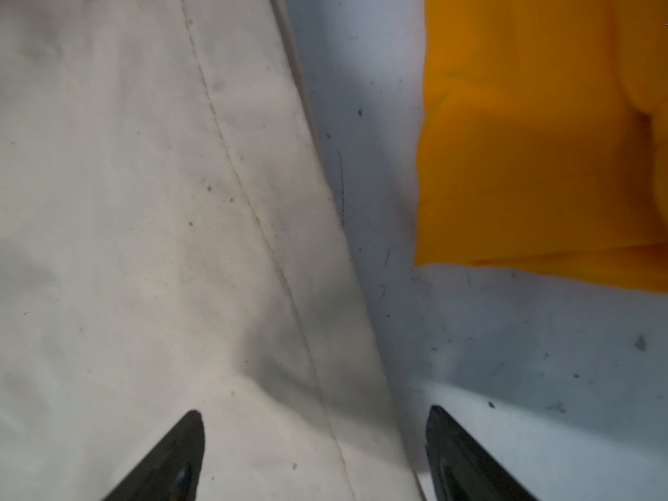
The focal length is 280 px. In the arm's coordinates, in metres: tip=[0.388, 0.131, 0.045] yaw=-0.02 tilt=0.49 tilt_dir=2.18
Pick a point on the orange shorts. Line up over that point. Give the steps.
Orange shorts: pixel (553, 151)
Going straight down, the gripper lands at: (319, 389)
Offset right in the image ≈ 0.071 m
Offset up in the image ≈ 0.080 m
Image right, in the arm's axes = (cos(yaw), sin(yaw)) = (cos(-0.02), sin(-0.02)) = (1.000, -0.020)
Image up, in the arm's axes = (-sin(yaw), cos(yaw)) = (0.020, 1.000)
Move = offset right × image right + offset up × image up = 0.071 × (1.000, -0.020) + 0.080 × (0.020, 1.000) = (0.073, 0.079) m
Goal = tip + move = (0.388, 0.131) + (0.073, 0.079) = (0.461, 0.210) m
Length of the move = √(0.073² + 0.079²) = 0.108 m
Lined up to begin with (within 0.02 m)? 0.108 ≥ 0.02, so no
